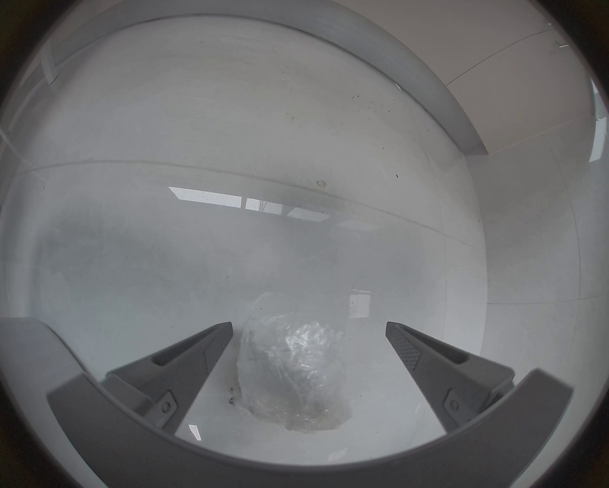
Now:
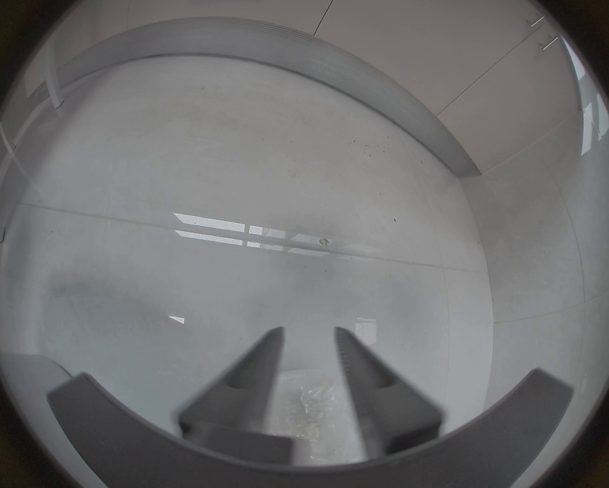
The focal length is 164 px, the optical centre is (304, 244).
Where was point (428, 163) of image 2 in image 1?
[434, 132]
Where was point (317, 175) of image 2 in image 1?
[317, 121]
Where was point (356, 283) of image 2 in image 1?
[355, 232]
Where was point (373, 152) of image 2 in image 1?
[377, 110]
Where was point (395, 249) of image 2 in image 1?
[396, 204]
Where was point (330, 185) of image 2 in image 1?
[331, 132]
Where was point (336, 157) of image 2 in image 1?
[338, 108]
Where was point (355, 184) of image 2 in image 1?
[357, 135]
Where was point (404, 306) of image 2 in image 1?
[403, 264]
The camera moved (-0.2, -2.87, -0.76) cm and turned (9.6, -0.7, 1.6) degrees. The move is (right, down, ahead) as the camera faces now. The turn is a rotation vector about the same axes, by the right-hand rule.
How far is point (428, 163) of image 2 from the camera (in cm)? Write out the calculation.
In image 1: (434, 132)
Lens distortion: too large to triangulate
Depth ≈ 39.5 cm
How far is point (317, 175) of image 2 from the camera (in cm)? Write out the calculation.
In image 1: (317, 121)
Lens distortion: too large to triangulate
Depth ≈ 19.0 cm
